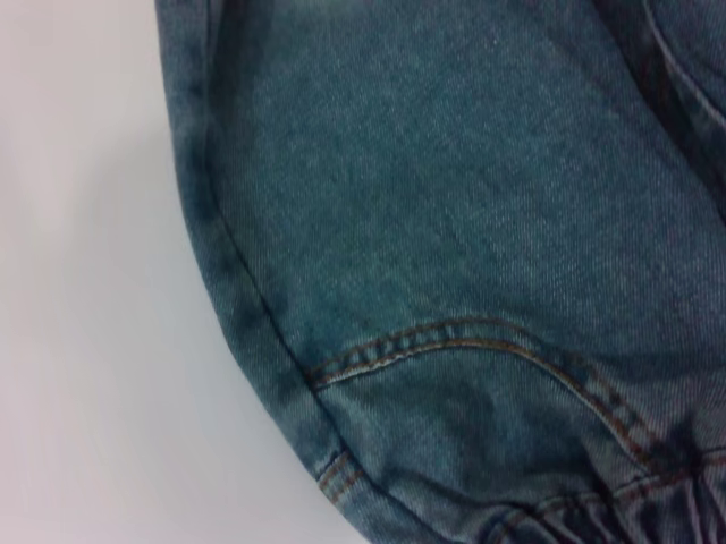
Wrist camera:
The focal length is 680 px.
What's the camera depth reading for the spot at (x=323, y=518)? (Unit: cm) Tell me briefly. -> About 25.1 cm from the camera.
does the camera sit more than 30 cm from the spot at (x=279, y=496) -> nope
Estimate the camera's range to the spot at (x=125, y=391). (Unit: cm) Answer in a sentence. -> I'd say 27.9 cm.
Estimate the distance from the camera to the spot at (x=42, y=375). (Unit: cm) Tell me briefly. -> Close to 28.9 cm.
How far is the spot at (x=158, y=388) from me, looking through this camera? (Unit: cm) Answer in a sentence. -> It's 27.6 cm away.
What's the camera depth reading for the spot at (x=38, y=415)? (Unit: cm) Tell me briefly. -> Around 28.6 cm.
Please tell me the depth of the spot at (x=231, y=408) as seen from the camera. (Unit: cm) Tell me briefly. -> Around 26.8 cm.
